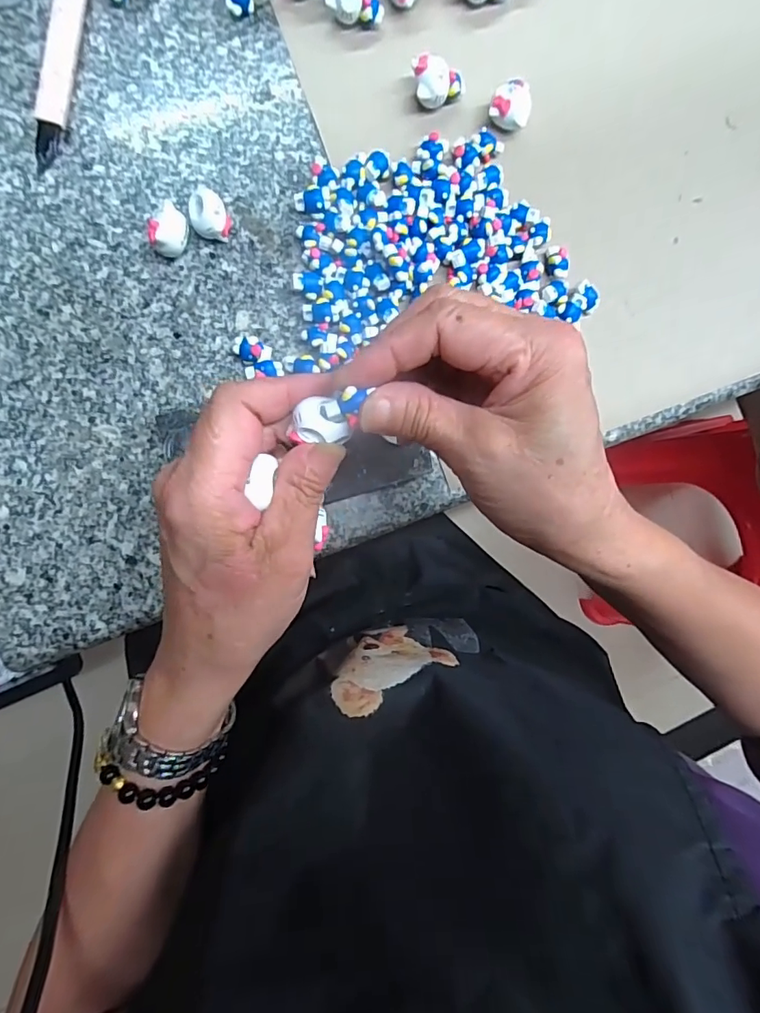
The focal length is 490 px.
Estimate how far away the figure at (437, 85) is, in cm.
31.7
